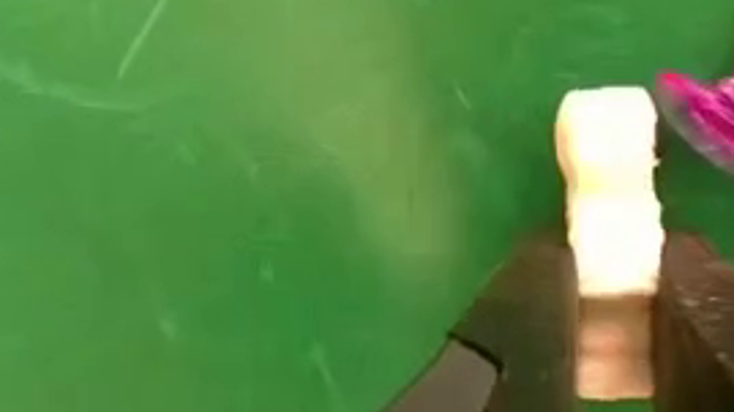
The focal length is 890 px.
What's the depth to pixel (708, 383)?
Roughly 7.2 centimeters.

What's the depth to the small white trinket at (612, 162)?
Roughly 10.1 centimeters.

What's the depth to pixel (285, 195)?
Roughly 11.7 centimeters.

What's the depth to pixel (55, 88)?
Roughly 12.4 centimeters.

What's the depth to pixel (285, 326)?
Roughly 11.9 centimeters.

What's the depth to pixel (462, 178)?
Roughly 11.1 centimeters.

